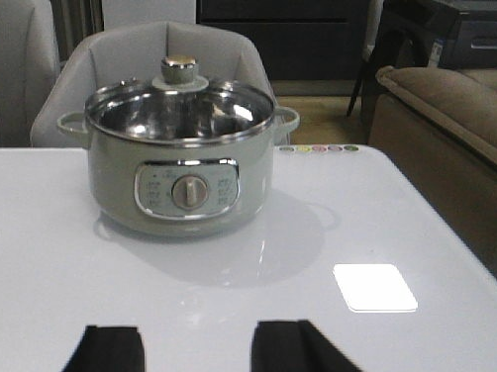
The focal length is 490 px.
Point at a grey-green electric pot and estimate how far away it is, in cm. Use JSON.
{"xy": [178, 142], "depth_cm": 52.1}
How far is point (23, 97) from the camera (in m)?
1.386
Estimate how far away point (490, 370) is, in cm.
44.9
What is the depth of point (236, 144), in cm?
54.1
